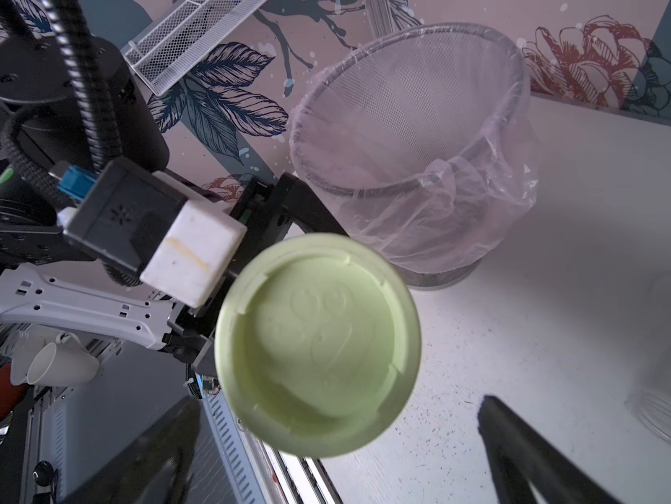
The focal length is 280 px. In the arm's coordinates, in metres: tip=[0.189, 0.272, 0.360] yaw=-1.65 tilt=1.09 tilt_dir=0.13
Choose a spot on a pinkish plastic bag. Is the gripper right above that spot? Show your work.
Pinkish plastic bag: pixel (477, 209)
Going straight down, the gripper lands at: (355, 415)
Gap right in the picture ≈ 0.084 m
Gap up in the picture ≈ 0.163 m
Picture right, in the arm's axes = (cos(yaw), sin(yaw)) = (cos(-1.65), sin(-1.65)) = (-0.079, -0.997)
Picture up, in the arm's axes = (-sin(yaw), cos(yaw)) = (0.997, -0.079)
Move = gap right × picture right + gap up × picture up = 0.084 × (-0.079, -0.997) + 0.163 × (0.997, -0.079) = (0.156, -0.097) m
Goal = tip + move = (0.189, 0.272) + (0.156, -0.097) = (0.345, 0.175) m
Length of the move = √(0.156² + (-0.097)²) = 0.184 m
Lined up (within 0.02 m)? 0.184 ≥ 0.02, so no
